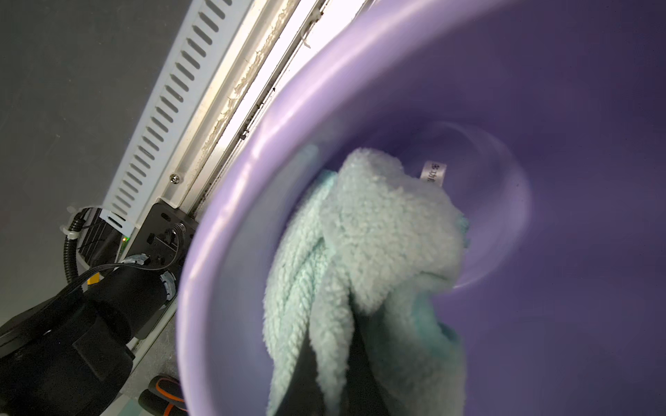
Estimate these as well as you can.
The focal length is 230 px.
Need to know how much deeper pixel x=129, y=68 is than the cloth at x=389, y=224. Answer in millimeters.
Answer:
Close to 143 mm.
